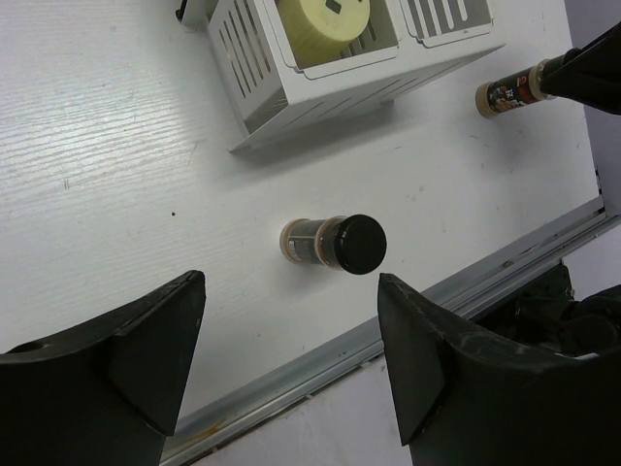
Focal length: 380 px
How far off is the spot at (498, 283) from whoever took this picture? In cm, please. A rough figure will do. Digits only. 47
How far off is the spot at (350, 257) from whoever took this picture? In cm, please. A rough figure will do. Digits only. 25
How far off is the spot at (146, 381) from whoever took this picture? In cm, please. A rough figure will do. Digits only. 10
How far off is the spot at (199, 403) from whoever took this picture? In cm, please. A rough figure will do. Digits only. 31
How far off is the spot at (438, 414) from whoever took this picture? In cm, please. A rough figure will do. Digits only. 8
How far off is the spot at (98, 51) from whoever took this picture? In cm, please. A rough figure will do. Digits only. 28
